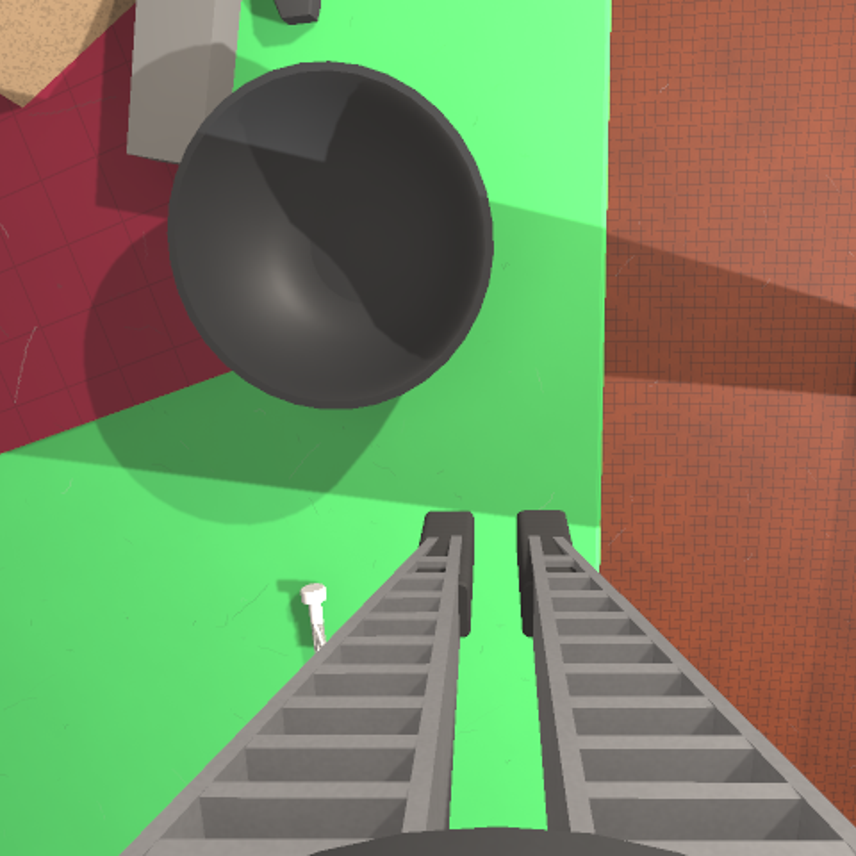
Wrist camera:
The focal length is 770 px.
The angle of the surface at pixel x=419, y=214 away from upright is 81 degrees.
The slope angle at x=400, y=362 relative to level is 62 degrees.
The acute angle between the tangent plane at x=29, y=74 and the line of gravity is 25 degrees.
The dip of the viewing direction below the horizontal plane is 73 degrees.
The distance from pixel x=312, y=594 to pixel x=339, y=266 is 14.8 cm.
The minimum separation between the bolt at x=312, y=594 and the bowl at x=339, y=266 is 10.2 cm.
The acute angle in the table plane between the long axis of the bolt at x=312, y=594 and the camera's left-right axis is 84 degrees.
